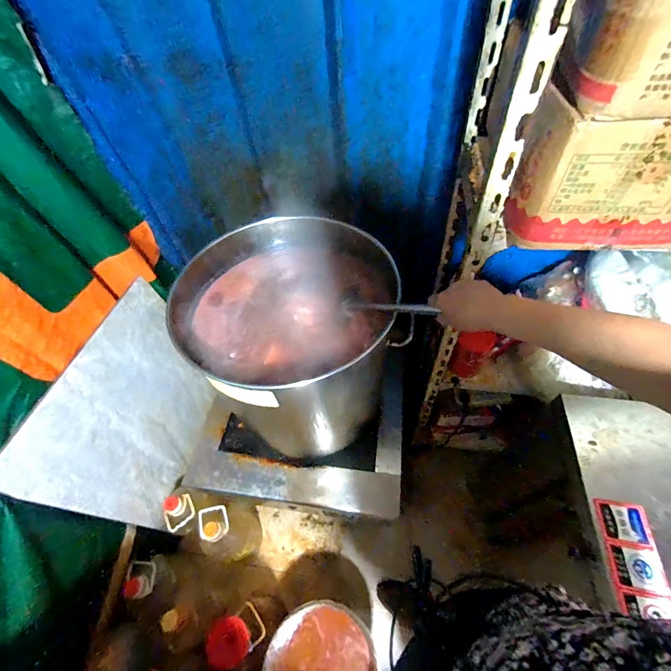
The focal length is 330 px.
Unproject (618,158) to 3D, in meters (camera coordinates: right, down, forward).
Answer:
(0.323, -0.202, 0.373)

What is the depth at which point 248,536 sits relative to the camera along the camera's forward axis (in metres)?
1.218

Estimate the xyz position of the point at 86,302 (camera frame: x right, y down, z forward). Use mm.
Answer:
(-679, -91, 891)

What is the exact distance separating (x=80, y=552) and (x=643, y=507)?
1.299 m

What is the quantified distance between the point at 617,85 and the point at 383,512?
0.982 meters

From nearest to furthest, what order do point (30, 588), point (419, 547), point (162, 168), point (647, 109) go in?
point (647, 109) → point (30, 588) → point (162, 168) → point (419, 547)

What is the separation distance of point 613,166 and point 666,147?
0.047m

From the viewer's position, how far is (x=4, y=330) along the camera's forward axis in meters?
0.703

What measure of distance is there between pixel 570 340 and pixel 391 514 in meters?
0.752

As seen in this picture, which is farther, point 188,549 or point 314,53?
point 188,549

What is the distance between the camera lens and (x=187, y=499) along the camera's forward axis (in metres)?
1.067

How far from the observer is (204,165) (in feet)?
3.057

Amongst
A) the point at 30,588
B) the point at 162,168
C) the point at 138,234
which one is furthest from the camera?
the point at 138,234

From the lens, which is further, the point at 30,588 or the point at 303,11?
the point at 30,588

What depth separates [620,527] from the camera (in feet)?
1.843

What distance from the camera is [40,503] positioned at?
773 millimetres

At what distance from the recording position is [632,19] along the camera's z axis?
0.293m

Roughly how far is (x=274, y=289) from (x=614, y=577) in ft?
2.822

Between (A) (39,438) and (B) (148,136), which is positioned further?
(B) (148,136)

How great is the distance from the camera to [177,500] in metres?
1.058

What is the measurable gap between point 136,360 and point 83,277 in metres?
0.284

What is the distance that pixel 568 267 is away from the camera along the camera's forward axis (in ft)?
2.905

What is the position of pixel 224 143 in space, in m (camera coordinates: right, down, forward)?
(-0.297, -0.513, 0.874)
